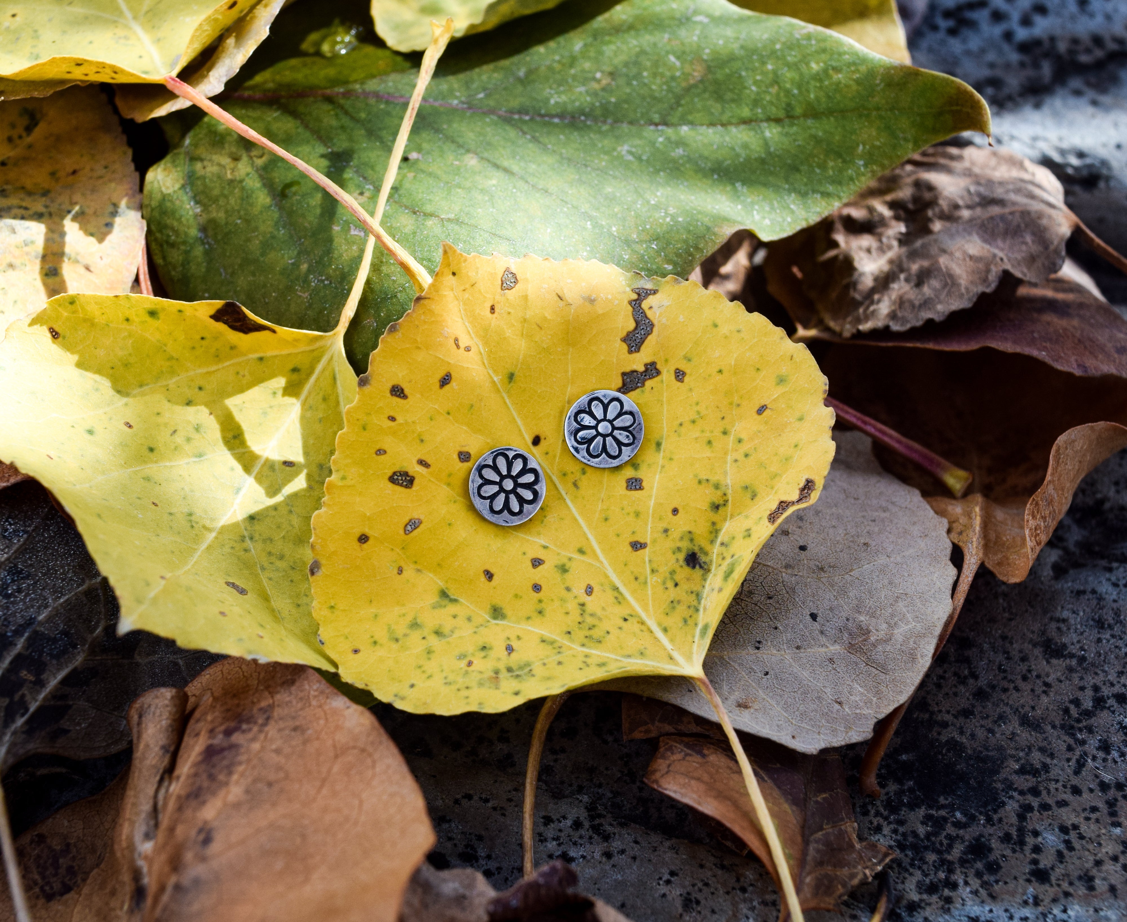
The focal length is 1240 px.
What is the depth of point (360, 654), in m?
0.130
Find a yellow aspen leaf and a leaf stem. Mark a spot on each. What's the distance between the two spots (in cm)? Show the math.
Yellow aspen leaf: at (591, 520), depth ≈ 13.7 cm
Leaf stem: at (393, 165), depth ≈ 14.5 cm
Difference in the image plane ≈ 4.7 cm
Depth difference = 14.5 − 13.7 = 0.8 cm
Total distance = √(difference in the image plane² + depth difference²) = √(4.7² + 0.8²) = 4.8 cm
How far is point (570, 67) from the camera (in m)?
0.167
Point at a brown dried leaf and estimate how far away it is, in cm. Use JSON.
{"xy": [830, 612], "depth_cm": 14.4}
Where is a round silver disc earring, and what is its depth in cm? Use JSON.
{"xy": [604, 429], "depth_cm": 13.5}
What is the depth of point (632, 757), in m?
0.149
